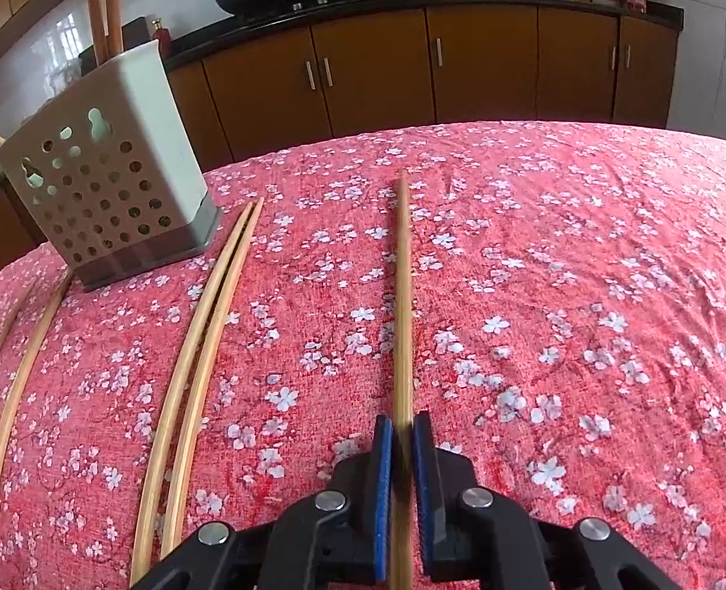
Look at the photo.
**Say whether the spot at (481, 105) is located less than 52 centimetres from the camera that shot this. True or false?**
false

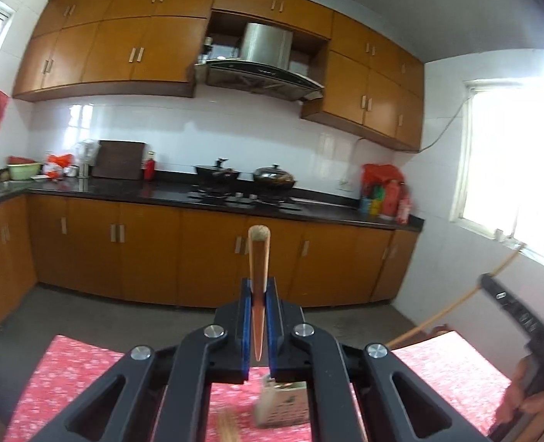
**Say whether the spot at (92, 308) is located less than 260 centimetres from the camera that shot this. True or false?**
true

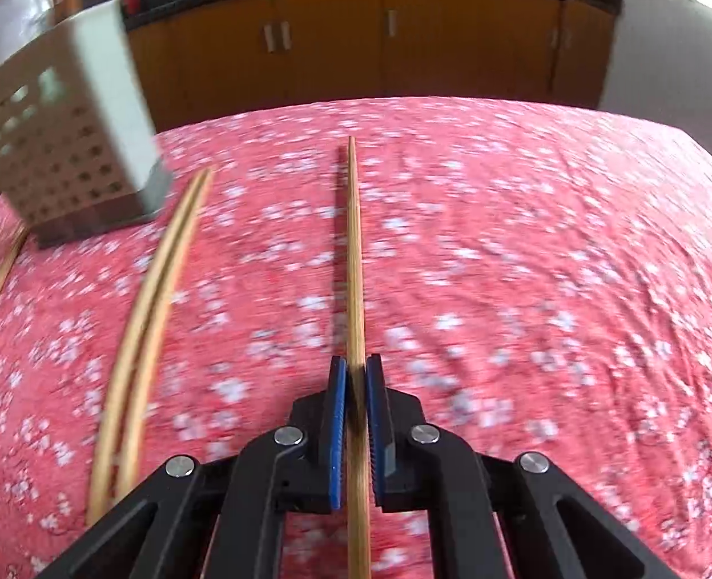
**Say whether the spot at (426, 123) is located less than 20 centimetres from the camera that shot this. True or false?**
false

